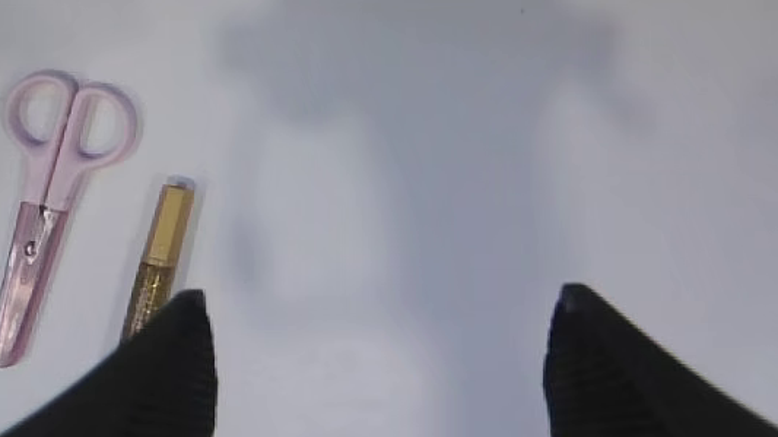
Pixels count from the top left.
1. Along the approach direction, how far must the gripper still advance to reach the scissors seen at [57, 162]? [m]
0.175 m
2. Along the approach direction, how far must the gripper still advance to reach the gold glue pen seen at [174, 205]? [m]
0.161 m
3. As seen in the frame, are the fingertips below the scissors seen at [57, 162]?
Yes
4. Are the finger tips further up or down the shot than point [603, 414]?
Up
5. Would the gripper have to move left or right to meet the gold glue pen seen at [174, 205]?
Left
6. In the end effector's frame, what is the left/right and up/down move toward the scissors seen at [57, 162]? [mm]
Left by 129 mm; down by 53 mm
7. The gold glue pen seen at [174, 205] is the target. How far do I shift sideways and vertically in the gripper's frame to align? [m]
Left by 0.080 m; down by 0.066 m
